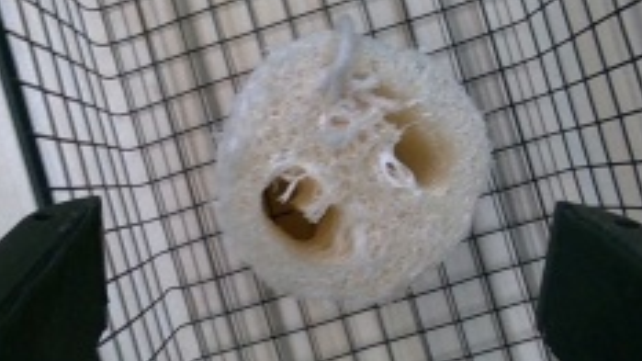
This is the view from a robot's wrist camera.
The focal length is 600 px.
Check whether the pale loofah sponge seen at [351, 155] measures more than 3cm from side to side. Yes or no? Yes.
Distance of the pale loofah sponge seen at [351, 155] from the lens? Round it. About 0.13m.
